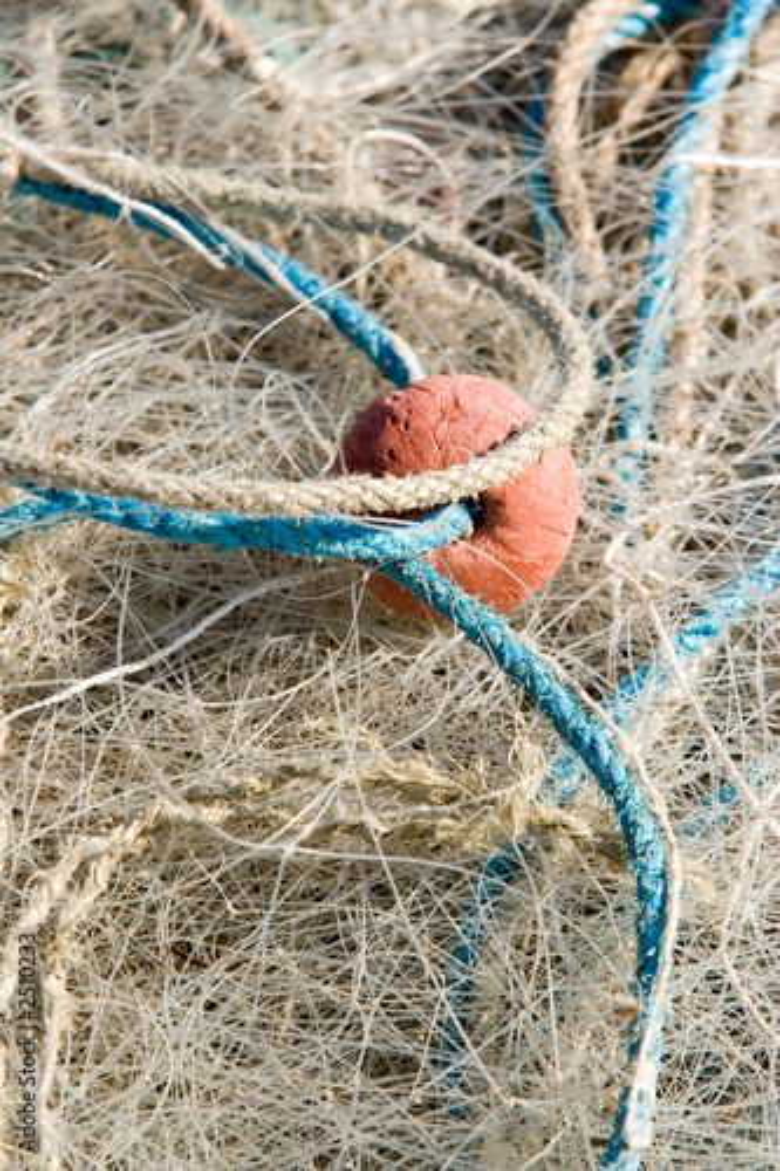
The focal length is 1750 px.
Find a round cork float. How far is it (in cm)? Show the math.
Location: (502, 511)
Edge pixels: (401, 392), (542, 584)
Size in the image = sqrt((542 - 401)^2 + (584 - 392)^2) = 238 px
Actual size: about 7.5 cm
Depth = focal length * actual size / size in the image = 1750 * 7.5 / 238 = 55.1 cm
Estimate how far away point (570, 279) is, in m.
0.675
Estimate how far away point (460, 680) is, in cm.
57.2
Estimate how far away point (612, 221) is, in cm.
71.9
